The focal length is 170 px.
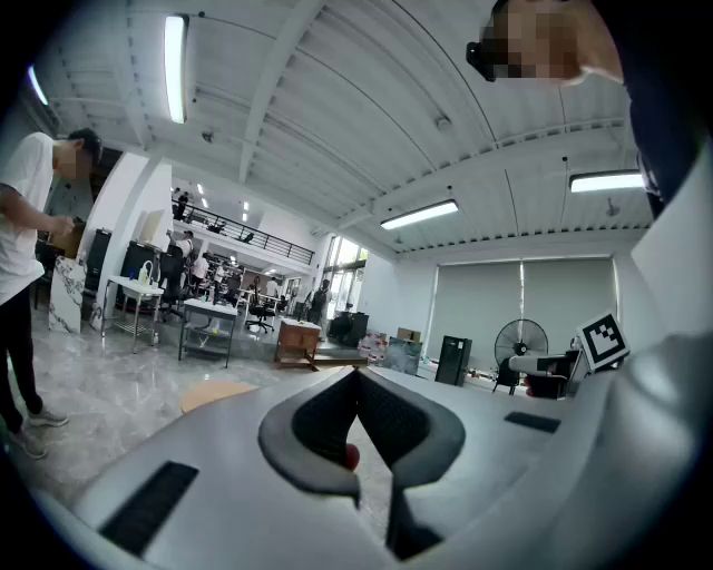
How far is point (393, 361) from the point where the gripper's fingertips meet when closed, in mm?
3464

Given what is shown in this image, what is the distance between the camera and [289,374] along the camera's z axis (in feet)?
7.50

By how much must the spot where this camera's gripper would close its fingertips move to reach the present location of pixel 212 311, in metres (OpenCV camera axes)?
(-1.814, 0.260, 1.655)

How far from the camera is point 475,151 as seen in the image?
1.23 metres

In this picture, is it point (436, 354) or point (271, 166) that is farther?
point (436, 354)

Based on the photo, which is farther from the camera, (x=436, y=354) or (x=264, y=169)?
(x=436, y=354)

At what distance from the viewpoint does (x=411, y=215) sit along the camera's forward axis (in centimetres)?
208.3

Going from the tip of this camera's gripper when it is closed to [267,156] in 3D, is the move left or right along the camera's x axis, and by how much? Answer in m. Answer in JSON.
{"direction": "left", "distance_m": 1.179}

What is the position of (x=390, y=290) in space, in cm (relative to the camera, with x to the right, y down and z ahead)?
(94.0, 9.6, 443.5)

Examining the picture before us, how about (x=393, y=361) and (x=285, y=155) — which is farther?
(x=393, y=361)

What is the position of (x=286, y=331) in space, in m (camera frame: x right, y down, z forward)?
(-1.047, 0.691, 2.462)

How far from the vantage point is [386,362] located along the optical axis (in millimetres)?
3309

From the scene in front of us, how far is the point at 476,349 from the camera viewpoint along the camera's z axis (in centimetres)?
269.8

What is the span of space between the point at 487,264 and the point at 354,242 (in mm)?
2835

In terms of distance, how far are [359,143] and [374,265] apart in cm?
377.1

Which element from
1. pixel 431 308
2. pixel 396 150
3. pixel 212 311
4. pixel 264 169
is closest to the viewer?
pixel 396 150

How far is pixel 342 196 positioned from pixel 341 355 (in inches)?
116.93

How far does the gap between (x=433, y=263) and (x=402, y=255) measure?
2.868 feet

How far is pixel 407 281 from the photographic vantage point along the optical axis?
4094 millimetres

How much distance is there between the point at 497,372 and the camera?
87.64 inches

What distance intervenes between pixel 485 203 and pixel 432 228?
1.09m

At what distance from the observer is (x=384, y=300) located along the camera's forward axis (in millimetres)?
4496

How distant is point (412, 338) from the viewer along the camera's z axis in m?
3.49

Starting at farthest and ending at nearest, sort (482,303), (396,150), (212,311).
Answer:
(482,303) > (212,311) > (396,150)

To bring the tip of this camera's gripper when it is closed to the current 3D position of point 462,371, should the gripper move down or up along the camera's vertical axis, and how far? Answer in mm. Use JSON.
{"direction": "down", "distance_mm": 1337}

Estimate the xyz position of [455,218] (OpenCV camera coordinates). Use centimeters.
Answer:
(161.9, -109.9, 240.7)

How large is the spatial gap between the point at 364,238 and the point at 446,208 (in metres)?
2.12
